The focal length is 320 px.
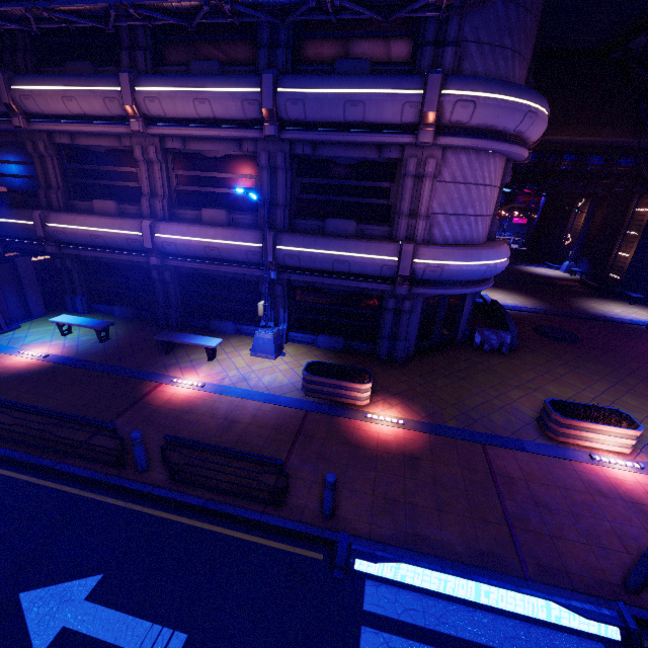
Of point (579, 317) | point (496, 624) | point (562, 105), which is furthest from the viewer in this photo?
point (579, 317)

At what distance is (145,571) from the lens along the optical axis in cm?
572

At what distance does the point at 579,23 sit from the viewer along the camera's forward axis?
12445mm

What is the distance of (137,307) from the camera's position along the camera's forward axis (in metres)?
15.4

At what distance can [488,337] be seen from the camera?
47.4ft

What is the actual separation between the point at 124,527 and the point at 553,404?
1128 cm

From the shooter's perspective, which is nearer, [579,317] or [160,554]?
[160,554]

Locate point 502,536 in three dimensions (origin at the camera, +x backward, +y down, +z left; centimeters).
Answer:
(-652, 427, -360)

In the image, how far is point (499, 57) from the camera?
31.4 ft

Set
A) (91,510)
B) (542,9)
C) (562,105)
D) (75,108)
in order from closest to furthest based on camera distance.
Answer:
(91,510) → (542,9) → (75,108) → (562,105)

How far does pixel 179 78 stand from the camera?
10367mm

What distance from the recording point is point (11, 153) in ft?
45.7

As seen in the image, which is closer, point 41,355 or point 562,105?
point 41,355

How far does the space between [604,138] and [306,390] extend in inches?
720

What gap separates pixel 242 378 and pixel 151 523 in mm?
5252

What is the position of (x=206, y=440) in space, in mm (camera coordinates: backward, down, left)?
(-8438, 3045, 3072)

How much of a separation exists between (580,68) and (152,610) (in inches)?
939

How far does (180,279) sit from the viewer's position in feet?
46.9

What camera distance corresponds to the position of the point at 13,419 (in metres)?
8.73

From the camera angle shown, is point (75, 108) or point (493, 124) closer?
point (493, 124)

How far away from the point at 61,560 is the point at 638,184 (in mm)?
30303

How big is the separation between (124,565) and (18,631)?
1405 millimetres

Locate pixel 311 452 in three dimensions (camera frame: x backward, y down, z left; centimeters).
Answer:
(-830, 328, 32)
